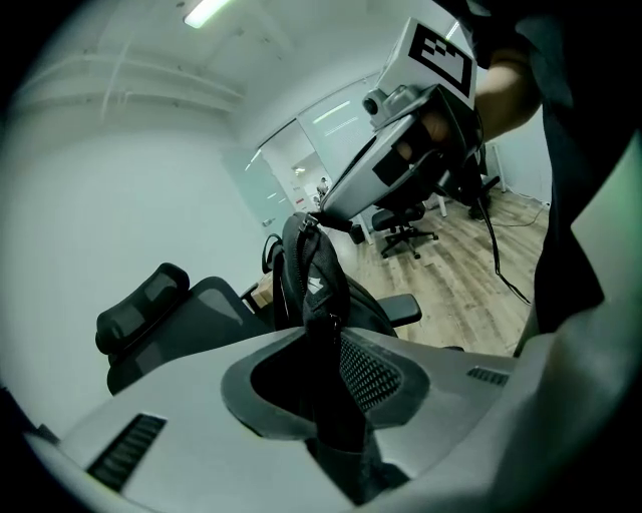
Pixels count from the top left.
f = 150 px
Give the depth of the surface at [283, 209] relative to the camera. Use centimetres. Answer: Close to 279.1 cm.
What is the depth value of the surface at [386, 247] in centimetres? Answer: 185.4 cm or so.
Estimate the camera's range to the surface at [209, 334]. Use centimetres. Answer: Roughly 37.0 cm.
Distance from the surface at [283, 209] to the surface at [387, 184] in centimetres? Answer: 289.0 cm
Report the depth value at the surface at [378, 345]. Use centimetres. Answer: 7.6 cm, roughly.
